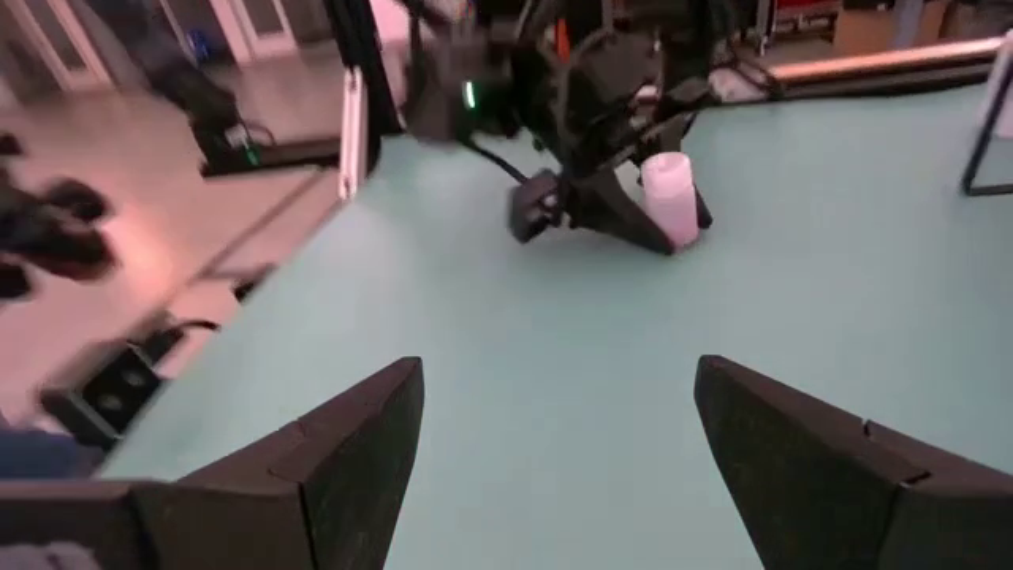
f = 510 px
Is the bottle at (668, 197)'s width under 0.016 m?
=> no
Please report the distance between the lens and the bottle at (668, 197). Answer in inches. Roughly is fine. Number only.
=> 13
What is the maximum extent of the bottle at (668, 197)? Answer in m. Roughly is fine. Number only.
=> 0.07
